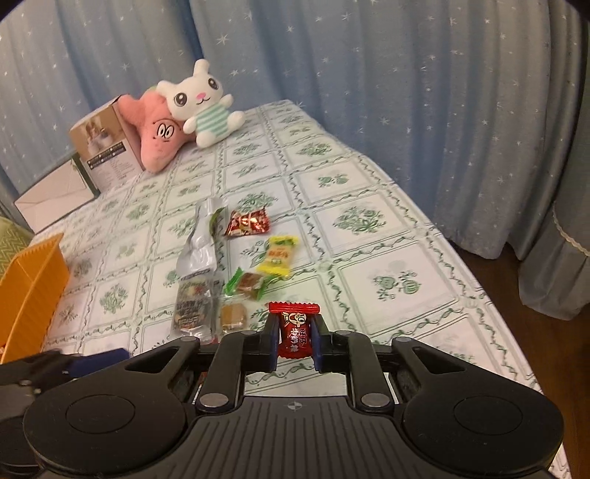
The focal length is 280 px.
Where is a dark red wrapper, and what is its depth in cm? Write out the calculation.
Position in the image: (247, 222)
Endpoints: (245, 213), (248, 235)
Size in the image = sqrt((248 - 245)^2 + (235 - 213)^2) = 22 px
Physical size ≈ 2.5 cm
Depth = focal length * physical size / size in the image = 280 * 2.5 / 22 = 31.8 cm
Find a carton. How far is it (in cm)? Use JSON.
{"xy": [107, 147], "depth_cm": 47.0}
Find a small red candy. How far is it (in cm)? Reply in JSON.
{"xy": [293, 320], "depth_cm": 13.5}
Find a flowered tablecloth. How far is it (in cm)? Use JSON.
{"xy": [372, 221], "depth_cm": 27.6}
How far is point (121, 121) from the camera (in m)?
0.454
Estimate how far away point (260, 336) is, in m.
0.099
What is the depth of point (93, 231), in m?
0.406
